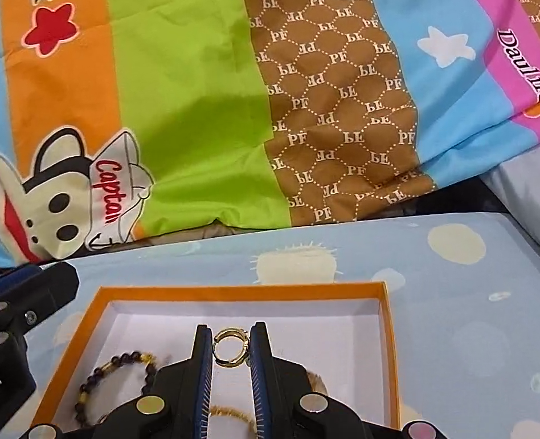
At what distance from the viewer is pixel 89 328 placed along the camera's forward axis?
228 millimetres

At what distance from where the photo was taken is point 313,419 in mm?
71

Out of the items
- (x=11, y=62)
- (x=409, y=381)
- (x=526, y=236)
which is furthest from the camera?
(x=11, y=62)

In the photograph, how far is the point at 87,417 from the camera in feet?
0.610

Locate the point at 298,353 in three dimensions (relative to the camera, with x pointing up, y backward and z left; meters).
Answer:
(-0.084, -0.213, -0.019)

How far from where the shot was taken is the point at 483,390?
0.165 meters

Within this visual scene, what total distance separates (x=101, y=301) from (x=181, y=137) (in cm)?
17.7

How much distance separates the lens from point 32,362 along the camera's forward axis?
22.7 cm

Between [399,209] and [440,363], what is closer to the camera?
[440,363]

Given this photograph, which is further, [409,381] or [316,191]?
[316,191]

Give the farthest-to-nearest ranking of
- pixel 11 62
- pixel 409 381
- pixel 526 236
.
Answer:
pixel 11 62 → pixel 526 236 → pixel 409 381

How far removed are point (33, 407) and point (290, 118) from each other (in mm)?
344

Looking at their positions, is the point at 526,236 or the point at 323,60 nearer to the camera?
the point at 526,236

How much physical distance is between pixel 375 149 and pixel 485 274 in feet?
0.476

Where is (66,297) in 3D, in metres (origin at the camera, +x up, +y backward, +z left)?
(-0.032, -0.130, 0.086)

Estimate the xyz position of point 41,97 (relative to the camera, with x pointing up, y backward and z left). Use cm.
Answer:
(14.0, -31.2, 24.4)

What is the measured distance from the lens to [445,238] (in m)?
0.275

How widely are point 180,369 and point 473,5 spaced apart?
18.11 inches

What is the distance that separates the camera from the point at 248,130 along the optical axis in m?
0.342

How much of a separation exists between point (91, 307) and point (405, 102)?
0.330m

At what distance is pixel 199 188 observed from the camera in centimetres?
34.4

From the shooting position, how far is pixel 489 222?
28.2 cm

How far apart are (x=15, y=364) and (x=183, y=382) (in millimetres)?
45
